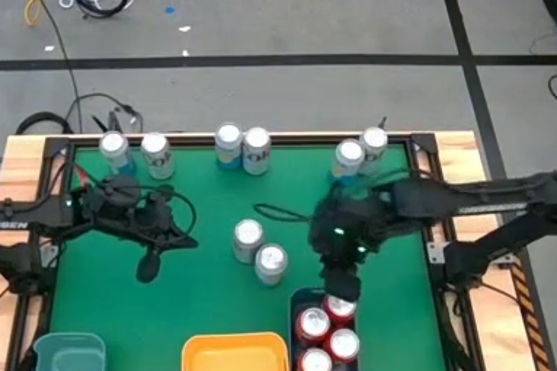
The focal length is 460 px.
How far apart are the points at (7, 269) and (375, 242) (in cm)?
67.6
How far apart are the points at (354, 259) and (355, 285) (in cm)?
4.7
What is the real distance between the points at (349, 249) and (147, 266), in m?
0.348
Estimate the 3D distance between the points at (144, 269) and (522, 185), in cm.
60.2
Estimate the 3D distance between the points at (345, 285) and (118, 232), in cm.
40.5
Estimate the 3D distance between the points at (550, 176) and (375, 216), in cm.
24.4
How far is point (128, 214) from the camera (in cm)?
83.4
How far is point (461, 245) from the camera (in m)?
0.904
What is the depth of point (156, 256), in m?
0.824
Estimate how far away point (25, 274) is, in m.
0.894
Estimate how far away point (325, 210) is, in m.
0.706
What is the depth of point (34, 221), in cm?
75.4
